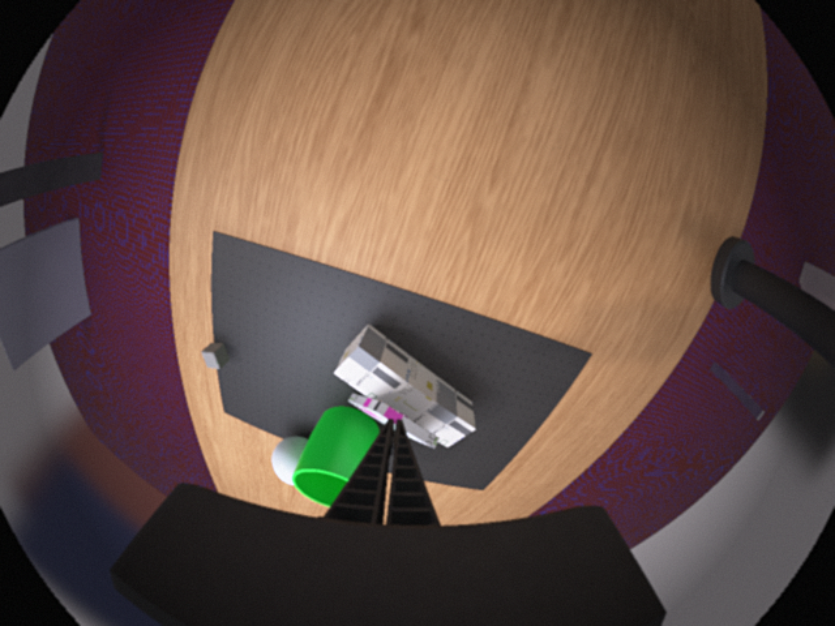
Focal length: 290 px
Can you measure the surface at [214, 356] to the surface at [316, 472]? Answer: 17.6 centimeters
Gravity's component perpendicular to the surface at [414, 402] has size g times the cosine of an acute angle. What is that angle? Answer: 0 degrees
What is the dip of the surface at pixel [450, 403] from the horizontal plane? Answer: 89 degrees
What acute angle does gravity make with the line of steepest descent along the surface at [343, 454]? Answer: 1 degree
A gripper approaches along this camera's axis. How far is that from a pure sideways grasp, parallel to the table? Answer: 65 degrees
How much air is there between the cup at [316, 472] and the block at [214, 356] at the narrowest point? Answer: 13.1 centimeters
